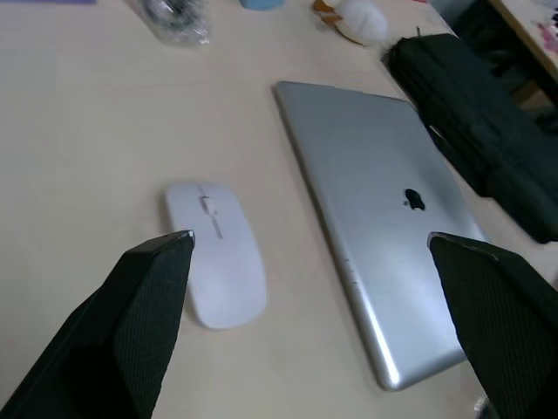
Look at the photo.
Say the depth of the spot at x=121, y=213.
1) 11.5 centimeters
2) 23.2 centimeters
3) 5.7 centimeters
2)
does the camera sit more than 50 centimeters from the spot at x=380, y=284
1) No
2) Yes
1)
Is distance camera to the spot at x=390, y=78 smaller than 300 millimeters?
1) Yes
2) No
2)
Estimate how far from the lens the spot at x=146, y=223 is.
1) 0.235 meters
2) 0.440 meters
1)
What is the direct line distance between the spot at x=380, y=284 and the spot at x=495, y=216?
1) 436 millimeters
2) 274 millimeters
2)
